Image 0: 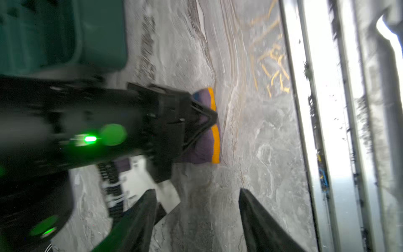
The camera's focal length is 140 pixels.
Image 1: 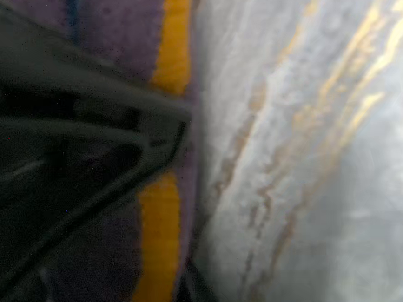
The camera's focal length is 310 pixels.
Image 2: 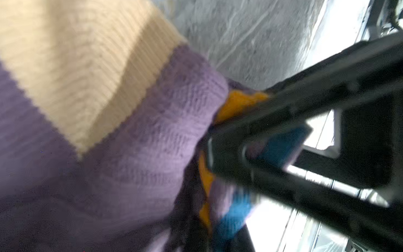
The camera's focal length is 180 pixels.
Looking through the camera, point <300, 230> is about 0.232 metres away.
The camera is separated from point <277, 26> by 0.103 metres.
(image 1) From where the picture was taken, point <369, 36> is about 0.071 metres away.
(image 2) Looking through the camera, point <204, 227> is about 0.078 metres away.
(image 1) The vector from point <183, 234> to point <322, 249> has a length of 0.034 metres.
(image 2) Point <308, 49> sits 0.131 metres from the camera.
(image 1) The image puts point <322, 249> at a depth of 0.092 metres.
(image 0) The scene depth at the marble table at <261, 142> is 0.187 metres.
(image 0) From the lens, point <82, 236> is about 0.376 metres away.
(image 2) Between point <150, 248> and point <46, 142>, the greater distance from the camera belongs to point <150, 248>.
